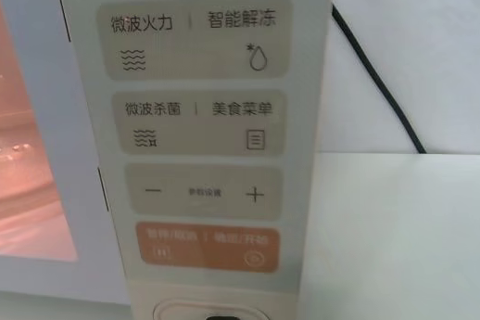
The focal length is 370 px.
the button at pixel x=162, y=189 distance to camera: 14 centimetres.
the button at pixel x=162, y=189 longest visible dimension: 6 centimetres.
